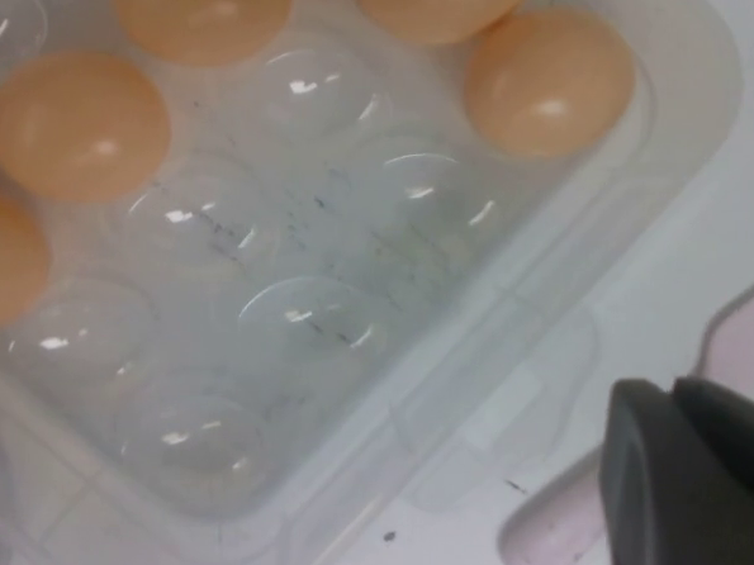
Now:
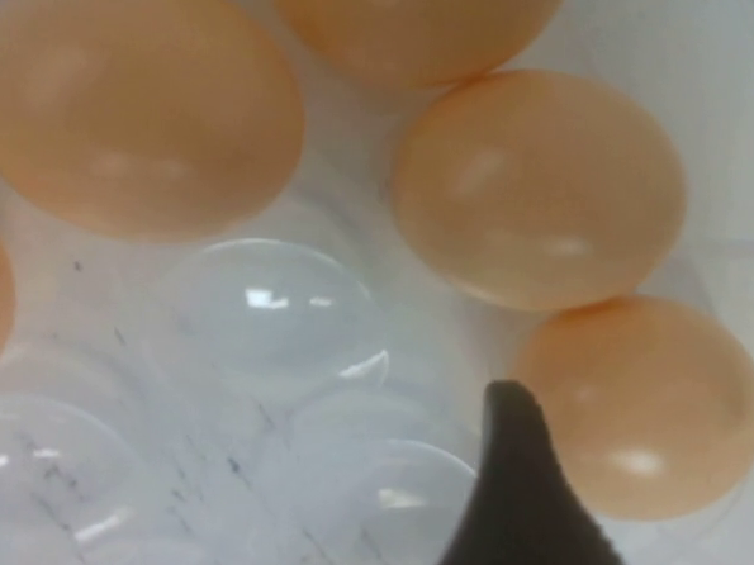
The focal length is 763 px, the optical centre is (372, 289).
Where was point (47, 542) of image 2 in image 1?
[228, 275]
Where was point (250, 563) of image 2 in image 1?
[348, 265]
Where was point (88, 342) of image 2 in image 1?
[216, 150]
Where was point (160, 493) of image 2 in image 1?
[283, 233]
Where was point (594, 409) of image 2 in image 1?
[510, 87]
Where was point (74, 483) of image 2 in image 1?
[232, 236]
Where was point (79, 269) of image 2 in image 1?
[198, 107]
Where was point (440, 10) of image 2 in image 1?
out of view
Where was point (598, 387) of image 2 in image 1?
[509, 73]
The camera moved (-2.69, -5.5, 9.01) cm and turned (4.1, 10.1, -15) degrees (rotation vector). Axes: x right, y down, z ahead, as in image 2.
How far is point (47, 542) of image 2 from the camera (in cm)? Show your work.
Match in image 1: (228, 275)
Lens distortion: small
With the camera's turn undone = (228, 275) rotated by (-4.1, -10.1, 15) degrees = (86, 273)
Shift in y = 273 - 542 = -269 px
Pixels from centre = 273 - 289 = -16 px
Depth = (focal length × move down - pixels from centre × move ahead) / shift = (763 × (-5.5) - (-16) × 9.01) / (-269) = (-4196.5 - (-144.16)) / (-269) = -4052.34 / (-269) = 15.1 cm
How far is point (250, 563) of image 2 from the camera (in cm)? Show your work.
Match in image 1: (348, 265)
Lens distortion: small
With the camera's turn undone = (348, 265) rotated by (-4.1, -10.1, 15) degrees = (213, 296)
Shift in y = 296 - 563 = -267 px
Pixels from centre = 296 - 289 = 7 px
Depth = (focal length × move down - pixels from centre × move ahead) / shift = (763 × (-5.5) - 7 × 9.01) / (-267) = (-4196.5 - 63.07) / (-267) = -4259.57 / (-267) = 16.0 cm
